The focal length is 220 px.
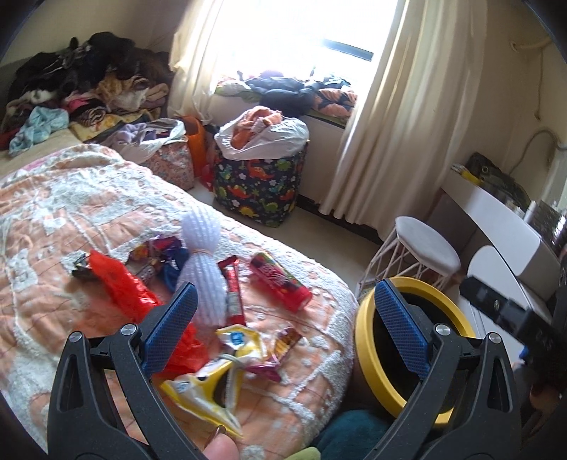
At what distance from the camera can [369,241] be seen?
4.717ft

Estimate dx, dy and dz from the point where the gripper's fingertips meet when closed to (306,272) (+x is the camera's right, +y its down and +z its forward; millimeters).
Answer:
(35, 36, 190)

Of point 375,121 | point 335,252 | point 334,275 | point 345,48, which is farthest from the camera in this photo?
point 345,48

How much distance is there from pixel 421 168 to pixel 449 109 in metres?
0.409

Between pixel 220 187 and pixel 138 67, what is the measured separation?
3.694ft

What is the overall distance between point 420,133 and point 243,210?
111.4 centimetres

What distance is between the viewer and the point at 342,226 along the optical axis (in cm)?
148.1

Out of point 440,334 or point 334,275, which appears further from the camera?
point 334,275

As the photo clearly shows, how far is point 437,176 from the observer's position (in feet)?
3.386

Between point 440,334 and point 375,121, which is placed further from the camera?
point 375,121

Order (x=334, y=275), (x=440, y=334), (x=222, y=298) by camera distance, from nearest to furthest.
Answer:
(x=440, y=334)
(x=222, y=298)
(x=334, y=275)

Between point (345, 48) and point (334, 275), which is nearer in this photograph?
point (334, 275)

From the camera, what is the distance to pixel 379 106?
96.6 cm

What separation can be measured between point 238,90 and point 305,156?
753 mm

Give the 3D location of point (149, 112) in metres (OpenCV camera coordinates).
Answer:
(-1.002, -0.846, 1.247)

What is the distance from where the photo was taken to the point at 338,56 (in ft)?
5.087

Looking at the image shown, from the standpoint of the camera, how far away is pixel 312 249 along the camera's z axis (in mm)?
1216

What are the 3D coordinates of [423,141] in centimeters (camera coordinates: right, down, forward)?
(78.2, -47.0, 97.0)

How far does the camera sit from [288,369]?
189 millimetres

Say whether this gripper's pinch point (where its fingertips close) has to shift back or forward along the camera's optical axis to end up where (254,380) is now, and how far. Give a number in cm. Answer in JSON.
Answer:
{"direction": "forward", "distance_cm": 3.8}

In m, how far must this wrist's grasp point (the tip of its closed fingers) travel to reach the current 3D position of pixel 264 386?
0.125

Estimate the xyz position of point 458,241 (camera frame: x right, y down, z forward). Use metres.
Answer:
(1.201, 0.110, 1.135)

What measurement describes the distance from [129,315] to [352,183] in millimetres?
1227

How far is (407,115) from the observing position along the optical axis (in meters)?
0.964

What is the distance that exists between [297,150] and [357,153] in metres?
0.346

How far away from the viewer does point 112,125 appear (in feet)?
3.296

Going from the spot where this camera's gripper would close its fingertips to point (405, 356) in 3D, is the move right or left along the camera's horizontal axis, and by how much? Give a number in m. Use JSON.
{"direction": "right", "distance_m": 0.052}
